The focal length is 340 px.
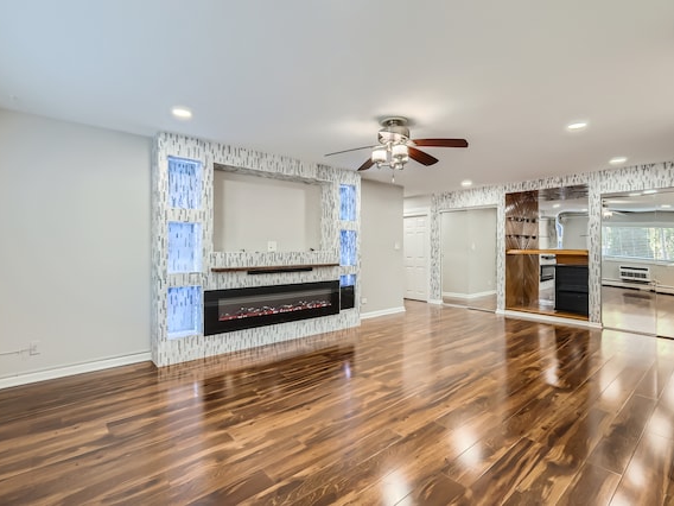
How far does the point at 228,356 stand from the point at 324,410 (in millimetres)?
1824

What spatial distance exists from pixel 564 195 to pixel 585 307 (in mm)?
1998

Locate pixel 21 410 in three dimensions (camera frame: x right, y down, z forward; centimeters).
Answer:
(-252, 126, 268)

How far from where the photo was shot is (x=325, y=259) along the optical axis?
5.14 meters

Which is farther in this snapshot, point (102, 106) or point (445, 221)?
point (445, 221)

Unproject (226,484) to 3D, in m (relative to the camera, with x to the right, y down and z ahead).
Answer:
(-0.61, 1.27, 1.86)

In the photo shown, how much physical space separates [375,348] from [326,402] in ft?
5.42

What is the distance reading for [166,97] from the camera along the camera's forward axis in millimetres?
2873

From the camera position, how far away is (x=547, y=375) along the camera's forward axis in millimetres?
3496

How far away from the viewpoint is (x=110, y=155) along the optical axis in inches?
144

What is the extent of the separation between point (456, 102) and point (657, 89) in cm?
150

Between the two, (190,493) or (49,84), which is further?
(49,84)

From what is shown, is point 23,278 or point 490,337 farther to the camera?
point 490,337

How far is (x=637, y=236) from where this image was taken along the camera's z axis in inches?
209

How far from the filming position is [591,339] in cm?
493

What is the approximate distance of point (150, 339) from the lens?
3.89m

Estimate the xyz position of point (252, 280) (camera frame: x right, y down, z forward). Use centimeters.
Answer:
(-111, 36, 441)

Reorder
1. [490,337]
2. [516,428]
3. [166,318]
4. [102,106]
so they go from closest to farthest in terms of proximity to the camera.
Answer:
[516,428] → [102,106] → [166,318] → [490,337]

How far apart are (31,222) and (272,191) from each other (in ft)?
8.74

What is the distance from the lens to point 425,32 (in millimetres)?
2012

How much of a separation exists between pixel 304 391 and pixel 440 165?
375 cm

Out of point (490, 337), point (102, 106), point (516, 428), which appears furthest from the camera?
point (490, 337)

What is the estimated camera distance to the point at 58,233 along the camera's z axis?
3.35m
